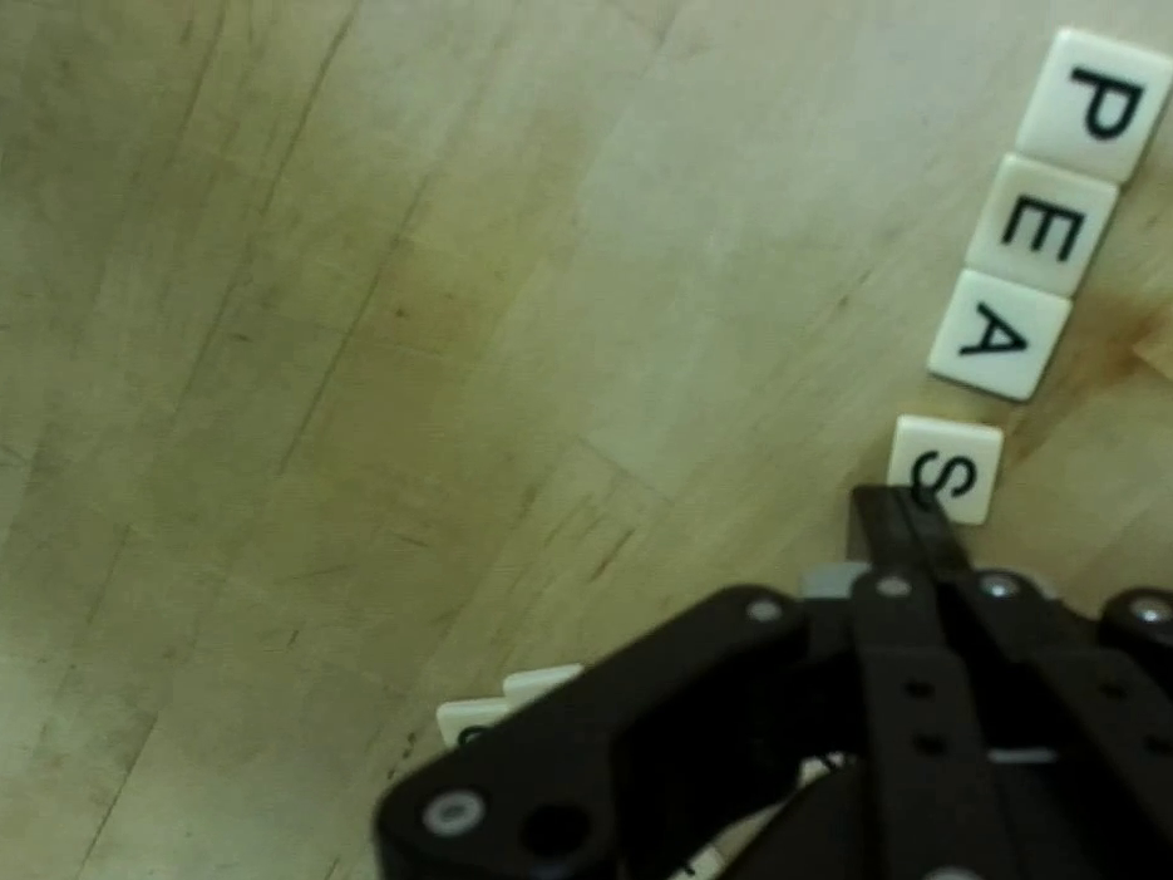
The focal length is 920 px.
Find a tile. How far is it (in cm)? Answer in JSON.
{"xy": [1046, 209], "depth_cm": 14.8}
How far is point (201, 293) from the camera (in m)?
0.18
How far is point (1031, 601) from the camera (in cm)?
12.4
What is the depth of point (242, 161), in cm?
16.6
